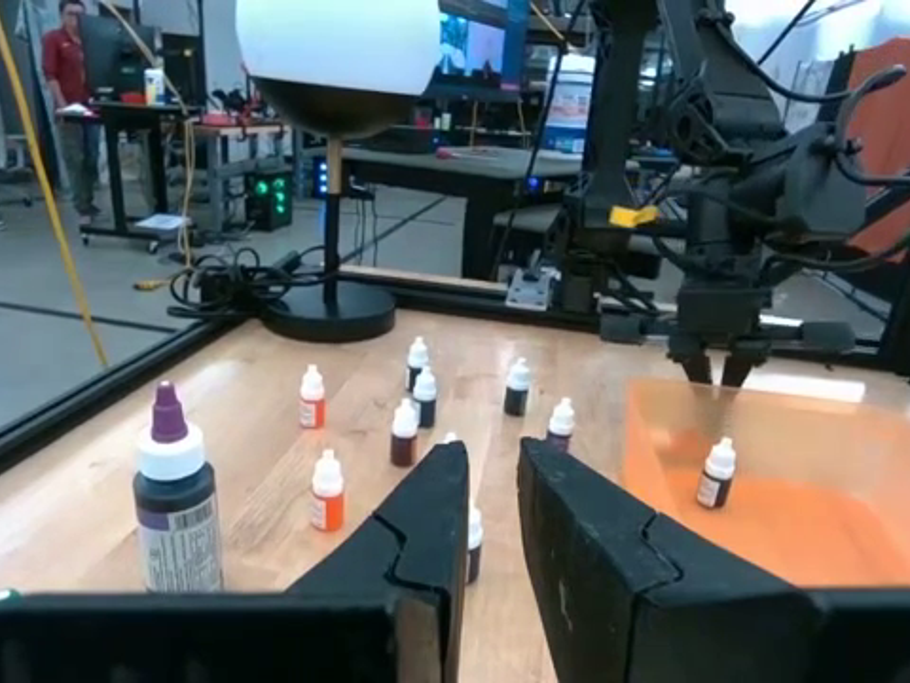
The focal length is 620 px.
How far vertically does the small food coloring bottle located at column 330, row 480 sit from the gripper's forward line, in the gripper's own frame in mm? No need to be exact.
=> Down 140 mm.
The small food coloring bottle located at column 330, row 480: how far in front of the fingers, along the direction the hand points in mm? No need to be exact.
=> 215 mm.
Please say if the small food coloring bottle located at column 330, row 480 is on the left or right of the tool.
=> Left.
